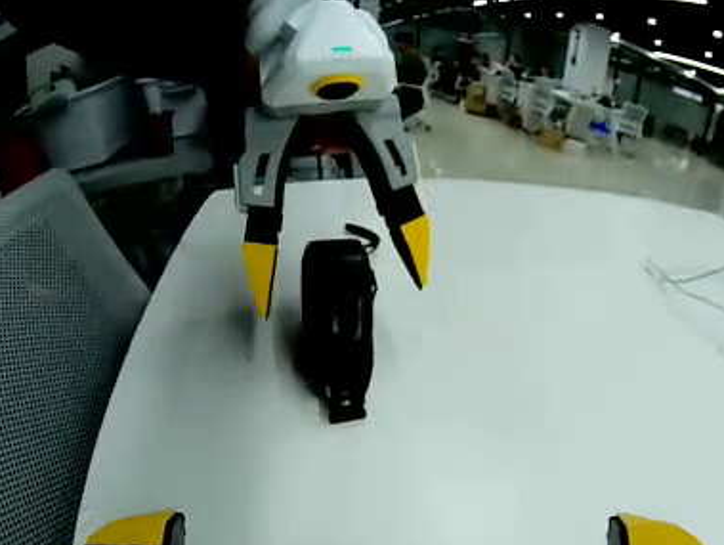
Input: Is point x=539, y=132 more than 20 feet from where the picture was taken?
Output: No.
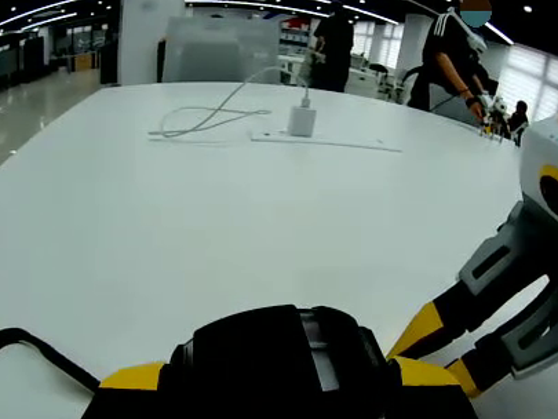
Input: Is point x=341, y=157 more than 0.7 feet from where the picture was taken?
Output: Yes.
